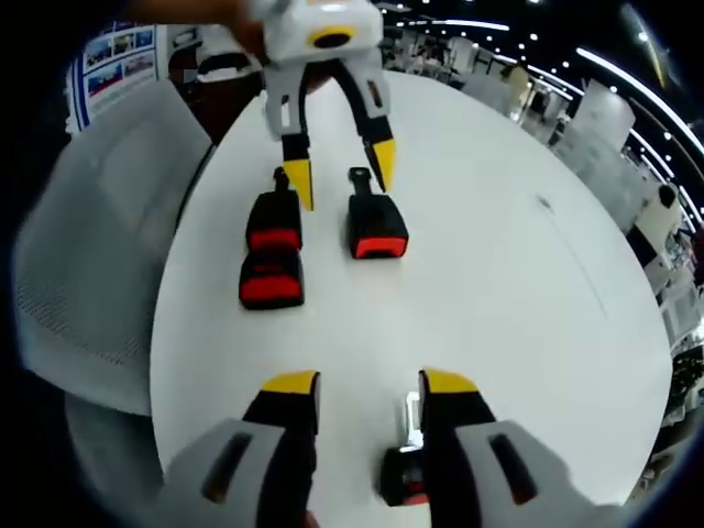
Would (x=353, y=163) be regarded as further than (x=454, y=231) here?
Yes

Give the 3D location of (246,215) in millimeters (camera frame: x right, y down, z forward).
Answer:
(-126, -60, 233)

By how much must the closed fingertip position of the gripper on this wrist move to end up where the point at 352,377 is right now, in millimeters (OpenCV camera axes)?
(-9, 16, 28)

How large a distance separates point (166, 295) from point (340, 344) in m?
0.174

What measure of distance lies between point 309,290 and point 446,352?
12.3cm

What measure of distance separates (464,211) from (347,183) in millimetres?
157

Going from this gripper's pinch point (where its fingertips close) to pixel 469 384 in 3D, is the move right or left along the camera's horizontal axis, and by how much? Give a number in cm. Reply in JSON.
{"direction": "right", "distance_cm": 4.1}

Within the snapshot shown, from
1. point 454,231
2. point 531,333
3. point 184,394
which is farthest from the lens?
point 454,231

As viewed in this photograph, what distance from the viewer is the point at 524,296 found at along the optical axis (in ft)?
0.689

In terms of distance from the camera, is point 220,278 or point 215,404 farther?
point 220,278

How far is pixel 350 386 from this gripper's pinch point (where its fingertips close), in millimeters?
34

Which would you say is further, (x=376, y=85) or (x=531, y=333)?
(x=531, y=333)

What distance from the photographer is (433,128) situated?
18.24 inches

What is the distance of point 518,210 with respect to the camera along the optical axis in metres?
0.306

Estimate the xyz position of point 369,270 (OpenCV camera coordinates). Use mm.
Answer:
(8, 1, 208)

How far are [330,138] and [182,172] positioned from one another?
10.08 inches

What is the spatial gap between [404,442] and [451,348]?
0.278ft

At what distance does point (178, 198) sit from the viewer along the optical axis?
0.247 meters

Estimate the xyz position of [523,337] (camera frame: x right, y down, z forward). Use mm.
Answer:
(161, 68, 182)

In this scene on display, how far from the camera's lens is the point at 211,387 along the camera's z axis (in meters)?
0.132

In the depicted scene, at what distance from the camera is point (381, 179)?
0.606 ft

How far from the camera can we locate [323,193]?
264 mm

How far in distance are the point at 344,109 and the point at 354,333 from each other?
1.754 ft

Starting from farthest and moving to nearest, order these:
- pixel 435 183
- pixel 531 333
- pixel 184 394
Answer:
pixel 435 183 > pixel 531 333 > pixel 184 394

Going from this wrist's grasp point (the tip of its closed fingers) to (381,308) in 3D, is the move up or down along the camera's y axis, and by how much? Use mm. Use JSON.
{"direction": "up", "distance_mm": 29}

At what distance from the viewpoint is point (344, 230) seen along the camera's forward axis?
232 millimetres

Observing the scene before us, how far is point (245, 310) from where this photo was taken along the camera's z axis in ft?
0.563
